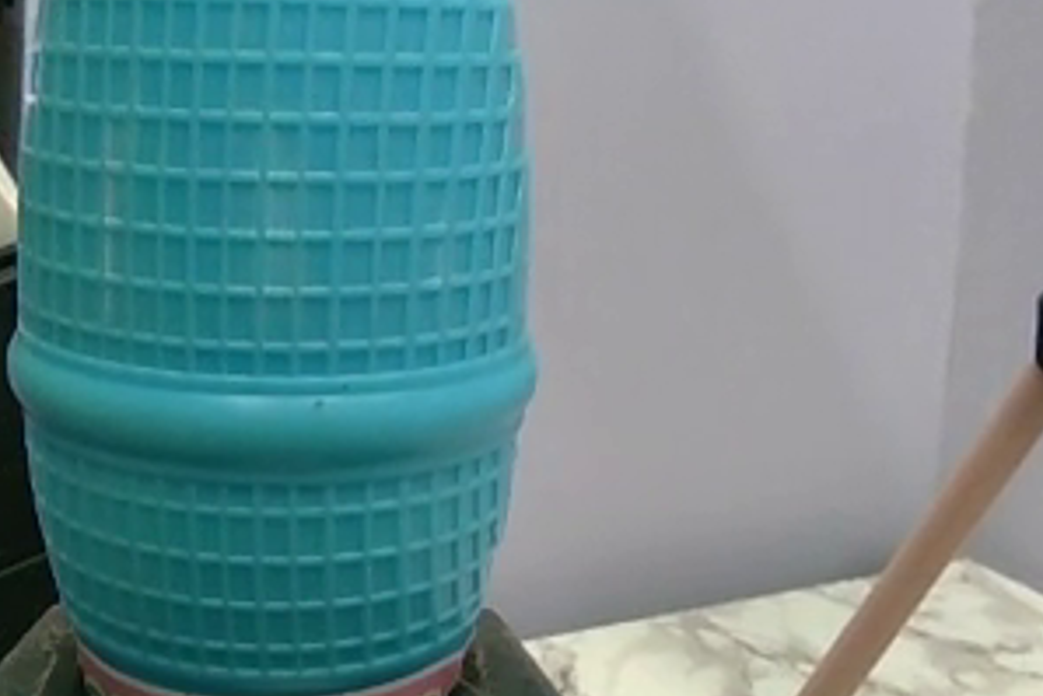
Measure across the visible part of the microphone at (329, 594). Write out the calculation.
Physical span ≈ 3.4 cm
Edges: (61, 594), (481, 594)
Apparent span = 481 - 61 = 420 px
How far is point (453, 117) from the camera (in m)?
0.097
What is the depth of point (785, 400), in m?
0.902
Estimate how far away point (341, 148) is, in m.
0.093
